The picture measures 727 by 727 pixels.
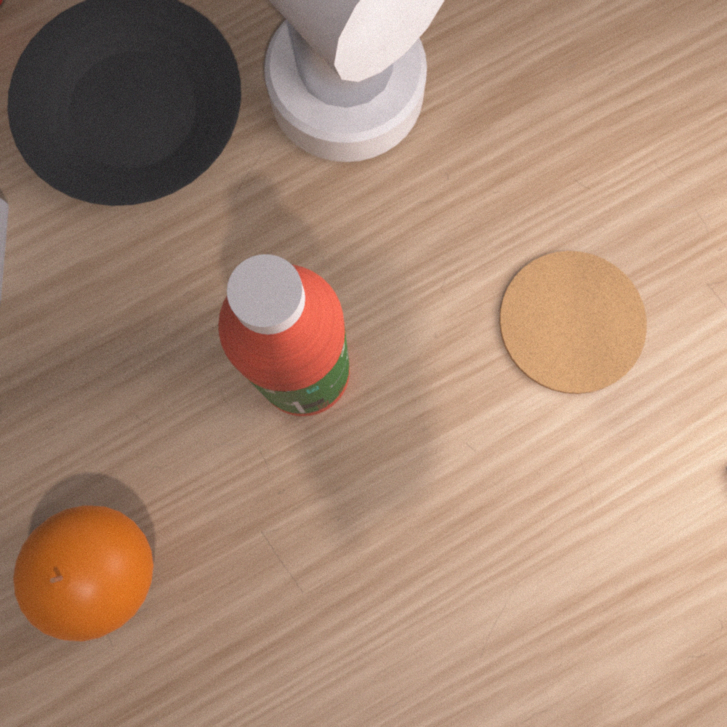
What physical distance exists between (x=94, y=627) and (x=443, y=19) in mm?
454

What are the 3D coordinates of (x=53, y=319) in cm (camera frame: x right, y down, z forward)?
(-20.4, -2.9, 47.5)

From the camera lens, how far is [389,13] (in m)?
0.366

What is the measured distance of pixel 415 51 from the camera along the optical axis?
471mm

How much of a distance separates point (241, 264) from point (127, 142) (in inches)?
10.19

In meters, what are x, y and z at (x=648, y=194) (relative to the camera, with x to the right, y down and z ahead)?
(0.194, -0.115, 0.490)

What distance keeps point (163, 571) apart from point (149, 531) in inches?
1.04

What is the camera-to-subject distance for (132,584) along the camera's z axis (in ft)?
1.297

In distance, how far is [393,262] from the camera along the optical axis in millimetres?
482

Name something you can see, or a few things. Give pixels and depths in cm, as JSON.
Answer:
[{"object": "coaster", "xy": [573, 322], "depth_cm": 47.0}]

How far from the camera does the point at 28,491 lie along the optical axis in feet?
1.492

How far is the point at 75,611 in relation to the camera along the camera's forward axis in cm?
38.0

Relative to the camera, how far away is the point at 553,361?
465 mm

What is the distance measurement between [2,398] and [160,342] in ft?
0.350

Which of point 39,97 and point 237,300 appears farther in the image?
point 39,97

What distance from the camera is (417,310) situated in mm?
475

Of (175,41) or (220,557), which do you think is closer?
(220,557)

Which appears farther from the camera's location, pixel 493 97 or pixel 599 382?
pixel 493 97
